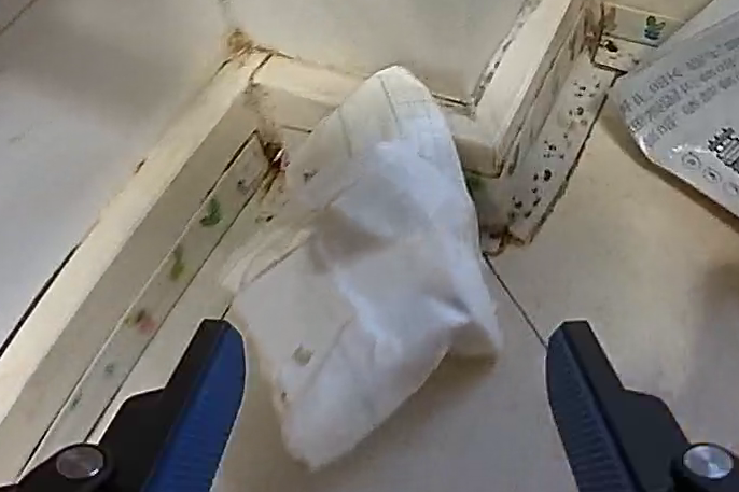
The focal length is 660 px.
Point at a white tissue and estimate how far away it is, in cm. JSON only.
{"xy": [358, 286], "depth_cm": 17.0}
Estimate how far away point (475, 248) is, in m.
0.18
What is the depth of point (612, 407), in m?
0.09
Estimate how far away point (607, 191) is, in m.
0.22
